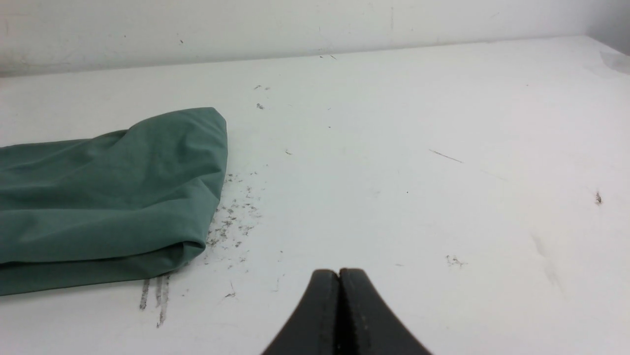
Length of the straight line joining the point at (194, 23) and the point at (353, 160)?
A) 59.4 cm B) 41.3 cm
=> B)
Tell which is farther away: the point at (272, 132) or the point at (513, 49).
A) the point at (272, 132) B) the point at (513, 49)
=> B)
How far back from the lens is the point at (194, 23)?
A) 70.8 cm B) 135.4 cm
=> A)
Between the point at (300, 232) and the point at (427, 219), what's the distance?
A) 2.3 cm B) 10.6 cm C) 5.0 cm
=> B)
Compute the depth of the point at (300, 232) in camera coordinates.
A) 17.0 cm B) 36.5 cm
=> B)
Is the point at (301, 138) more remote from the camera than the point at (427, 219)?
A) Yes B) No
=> A)
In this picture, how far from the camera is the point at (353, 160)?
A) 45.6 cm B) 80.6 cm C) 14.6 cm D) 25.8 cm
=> A)
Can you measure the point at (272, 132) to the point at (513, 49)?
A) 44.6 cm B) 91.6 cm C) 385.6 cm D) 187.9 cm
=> A)
